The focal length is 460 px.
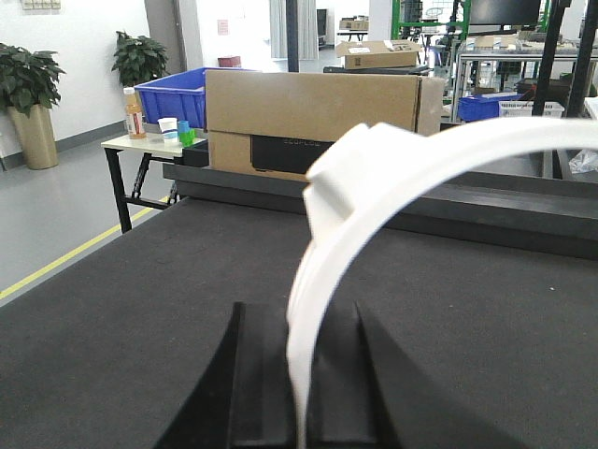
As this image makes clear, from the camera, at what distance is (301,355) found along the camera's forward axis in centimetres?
8.6

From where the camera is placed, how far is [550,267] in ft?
2.617

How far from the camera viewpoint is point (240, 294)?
29.47 inches

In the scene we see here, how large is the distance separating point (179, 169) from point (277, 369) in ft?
3.422

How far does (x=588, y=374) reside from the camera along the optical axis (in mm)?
567

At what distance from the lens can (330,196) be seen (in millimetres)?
95

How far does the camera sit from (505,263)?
812mm

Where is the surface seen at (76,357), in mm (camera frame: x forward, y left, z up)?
(612, 292, -192)

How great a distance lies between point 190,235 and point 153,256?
0.096 metres

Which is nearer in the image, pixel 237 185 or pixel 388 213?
pixel 388 213

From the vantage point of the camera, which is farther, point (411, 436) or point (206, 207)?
point (206, 207)

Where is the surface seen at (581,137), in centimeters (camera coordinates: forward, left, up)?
(8.2, -5.0, 1.3)

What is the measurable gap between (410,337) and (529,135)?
23.61 inches

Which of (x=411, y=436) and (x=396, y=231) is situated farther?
(x=396, y=231)

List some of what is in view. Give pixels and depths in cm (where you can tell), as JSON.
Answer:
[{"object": "blue bin", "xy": [173, 94]}, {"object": "white curved strip", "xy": [402, 168], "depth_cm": 8.5}, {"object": "small side table", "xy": [150, 144]}]

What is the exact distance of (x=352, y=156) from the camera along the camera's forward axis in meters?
0.094

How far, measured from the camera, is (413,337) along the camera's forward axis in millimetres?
636

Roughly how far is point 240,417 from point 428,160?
2.14 inches
